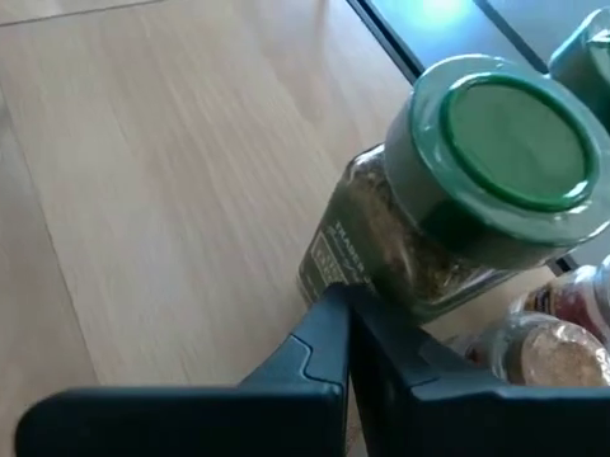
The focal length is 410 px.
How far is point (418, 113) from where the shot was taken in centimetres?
8.0

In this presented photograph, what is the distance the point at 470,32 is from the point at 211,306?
1903 mm

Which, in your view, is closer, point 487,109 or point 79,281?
point 487,109

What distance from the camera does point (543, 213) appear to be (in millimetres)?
74

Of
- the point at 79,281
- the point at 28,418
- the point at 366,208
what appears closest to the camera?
the point at 28,418

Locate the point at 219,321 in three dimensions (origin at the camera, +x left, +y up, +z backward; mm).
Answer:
(33, -36, -157)

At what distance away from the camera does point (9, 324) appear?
0.184 meters

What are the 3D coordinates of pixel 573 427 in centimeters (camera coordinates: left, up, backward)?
(-2.3, -1.7, -3.4)

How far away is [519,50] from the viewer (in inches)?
67.37

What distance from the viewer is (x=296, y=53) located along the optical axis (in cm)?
22.8

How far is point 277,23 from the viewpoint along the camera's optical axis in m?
0.237

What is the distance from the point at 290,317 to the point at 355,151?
0.297ft

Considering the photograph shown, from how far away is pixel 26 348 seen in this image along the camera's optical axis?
0.181m

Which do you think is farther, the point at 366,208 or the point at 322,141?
the point at 322,141

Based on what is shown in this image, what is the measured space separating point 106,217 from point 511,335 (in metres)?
0.154

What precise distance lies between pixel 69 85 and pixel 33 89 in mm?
15

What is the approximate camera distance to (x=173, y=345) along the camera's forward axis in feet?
0.492

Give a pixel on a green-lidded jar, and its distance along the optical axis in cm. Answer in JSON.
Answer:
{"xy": [467, 191], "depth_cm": 7.4}
